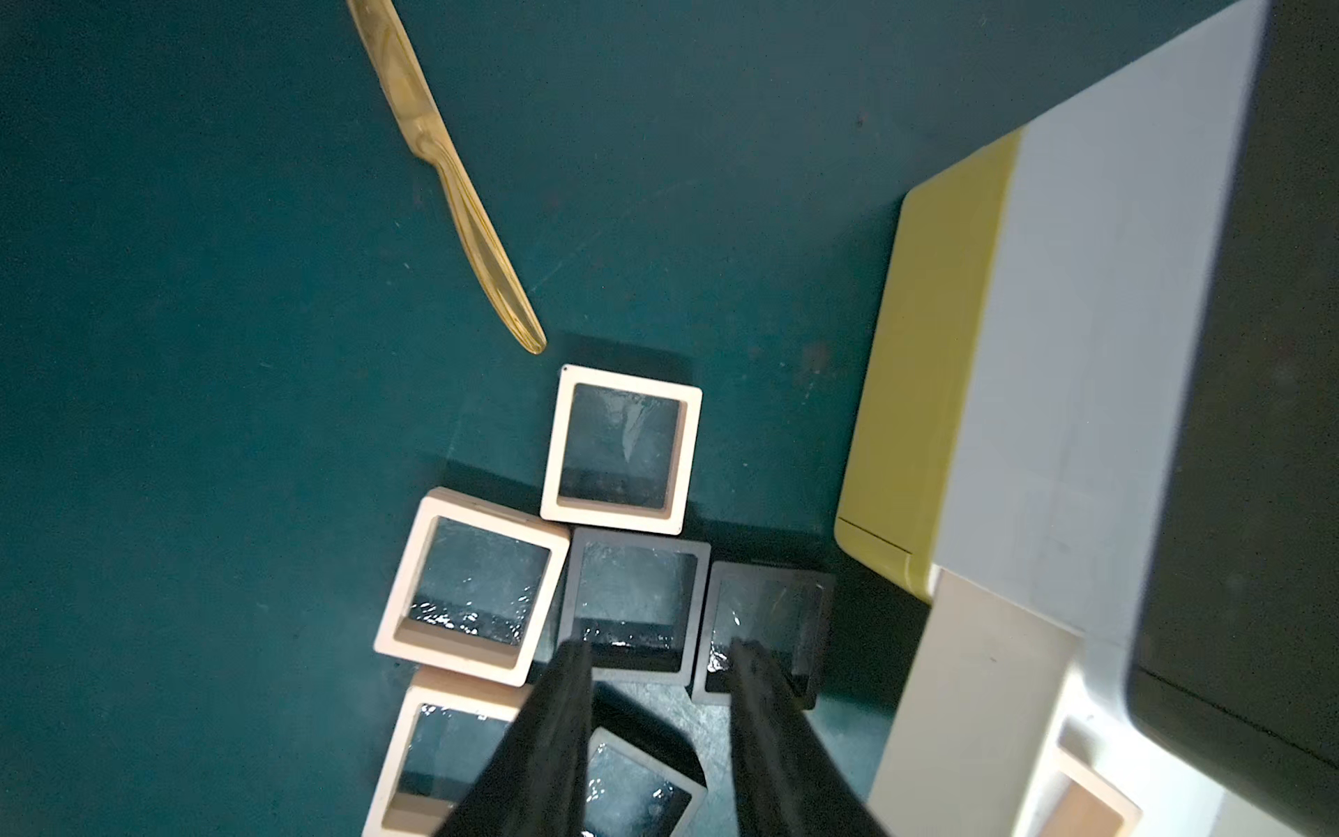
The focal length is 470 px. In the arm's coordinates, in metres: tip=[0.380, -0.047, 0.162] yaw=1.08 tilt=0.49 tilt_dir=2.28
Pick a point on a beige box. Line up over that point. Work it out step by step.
Beige box: pixel (415, 640)
Going straight down, the gripper lands at: (612, 517)
Gap right in the picture ≈ -0.089 m
Gap up in the picture ≈ -0.051 m
Picture right, in the arm's axes = (cos(yaw), sin(yaw)) = (cos(1.08), sin(1.08)) = (0.471, 0.882)
Picture up, in the arm's axes = (-sin(yaw), cos(yaw)) = (-0.882, 0.471)
Move = gap right × picture right + gap up × picture up = -0.089 × (0.471, 0.882) + (-0.051) × (-0.882, 0.471) = (0.003, -0.103) m
New position = tip + move = (0.380, -0.047) + (0.003, -0.103) = (0.383, -0.150) m
Length of the move = √(0.003² + (-0.103)²) = 0.103 m
Lined up before moving (within 0.02 m)? 0.103 ≥ 0.02, so no
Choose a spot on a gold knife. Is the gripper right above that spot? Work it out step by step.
Gold knife: pixel (383, 36)
Going straight down, the gripper lands at: (612, 517)
Gap right in the picture ≈ -0.101 m
Gap up in the picture ≈ 0.206 m
Picture right, in the arm's axes = (cos(yaw), sin(yaw)) = (cos(1.08), sin(1.08)) = (0.471, 0.882)
Picture up, in the arm's axes = (-sin(yaw), cos(yaw)) = (-0.882, 0.471)
Move = gap right × picture right + gap up × picture up = -0.101 × (0.471, 0.882) + 0.206 × (-0.882, 0.471) = (-0.229, 0.008) m
New position = tip + move = (0.380, -0.047) + (-0.229, 0.008) = (0.151, -0.039) m
Length of the move = √((-0.229)² + 0.008²) = 0.229 m
Lined up (within 0.02 m)? 0.229 ≥ 0.02, so no
